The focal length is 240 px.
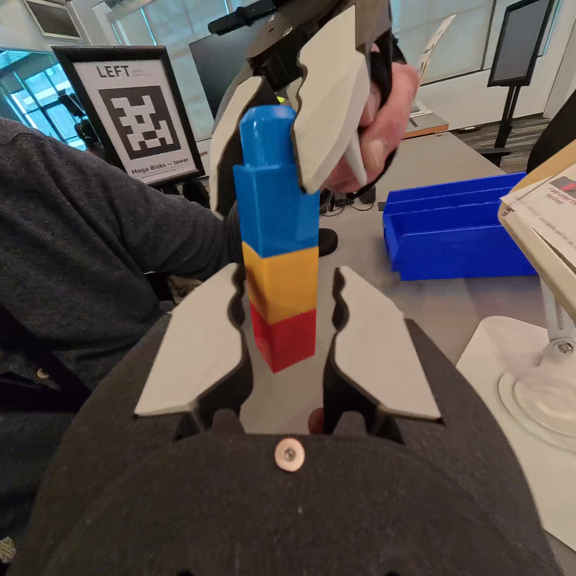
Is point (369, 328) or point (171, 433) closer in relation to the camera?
point (171, 433)

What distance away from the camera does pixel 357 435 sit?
55 millimetres

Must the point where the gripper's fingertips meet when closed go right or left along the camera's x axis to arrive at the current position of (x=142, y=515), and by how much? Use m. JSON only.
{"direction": "left", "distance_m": 0.026}

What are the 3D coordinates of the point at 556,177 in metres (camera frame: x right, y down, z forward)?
(0.249, -0.103, 0.224)

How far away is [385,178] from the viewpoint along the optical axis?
1053mm

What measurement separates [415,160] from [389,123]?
4.246ft

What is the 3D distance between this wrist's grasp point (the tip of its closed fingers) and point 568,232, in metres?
0.212

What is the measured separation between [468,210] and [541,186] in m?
0.343

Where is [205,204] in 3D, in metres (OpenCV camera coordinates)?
(-1.201, -1.219, 3.538)

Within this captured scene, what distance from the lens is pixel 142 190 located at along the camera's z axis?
333 mm

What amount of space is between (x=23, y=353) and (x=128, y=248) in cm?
16.2

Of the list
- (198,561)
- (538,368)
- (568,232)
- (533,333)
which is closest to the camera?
(198,561)

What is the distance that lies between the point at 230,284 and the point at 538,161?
5.141 ft

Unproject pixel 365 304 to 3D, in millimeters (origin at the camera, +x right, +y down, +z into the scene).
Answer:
(31, 6, 97)

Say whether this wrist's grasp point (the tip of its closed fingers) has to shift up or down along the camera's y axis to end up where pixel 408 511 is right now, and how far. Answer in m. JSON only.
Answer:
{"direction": "down", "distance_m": 0.049}

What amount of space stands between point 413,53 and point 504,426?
5353 millimetres

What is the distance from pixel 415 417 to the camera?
0.060 metres

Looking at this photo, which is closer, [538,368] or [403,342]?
[403,342]

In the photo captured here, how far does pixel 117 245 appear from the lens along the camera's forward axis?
1.059 ft

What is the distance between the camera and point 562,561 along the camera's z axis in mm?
176

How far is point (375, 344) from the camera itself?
79 mm

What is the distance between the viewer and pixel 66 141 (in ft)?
13.737

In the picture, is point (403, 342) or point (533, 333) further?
point (533, 333)

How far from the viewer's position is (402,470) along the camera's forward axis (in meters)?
0.047

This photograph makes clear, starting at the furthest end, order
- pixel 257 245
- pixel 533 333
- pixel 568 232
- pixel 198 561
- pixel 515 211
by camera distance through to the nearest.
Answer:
pixel 533 333 > pixel 515 211 > pixel 568 232 > pixel 257 245 > pixel 198 561

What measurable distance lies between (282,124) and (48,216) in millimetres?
314

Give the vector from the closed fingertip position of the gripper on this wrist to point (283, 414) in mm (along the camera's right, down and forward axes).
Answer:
(-7, 170, 161)
